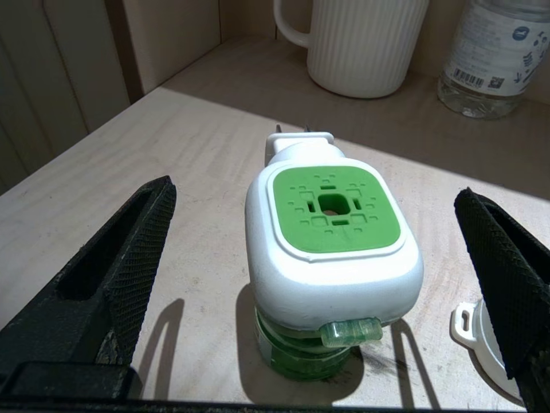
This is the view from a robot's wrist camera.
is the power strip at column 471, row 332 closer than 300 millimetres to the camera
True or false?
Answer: True.
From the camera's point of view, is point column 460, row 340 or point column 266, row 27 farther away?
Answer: Point column 266, row 27.
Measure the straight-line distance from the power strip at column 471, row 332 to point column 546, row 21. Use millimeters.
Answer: 227 millimetres.
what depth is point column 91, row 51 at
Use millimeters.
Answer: 579 millimetres.
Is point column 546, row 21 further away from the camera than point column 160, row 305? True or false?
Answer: True.
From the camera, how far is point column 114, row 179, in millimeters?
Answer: 233 millimetres.
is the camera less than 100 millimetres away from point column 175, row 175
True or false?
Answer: False.
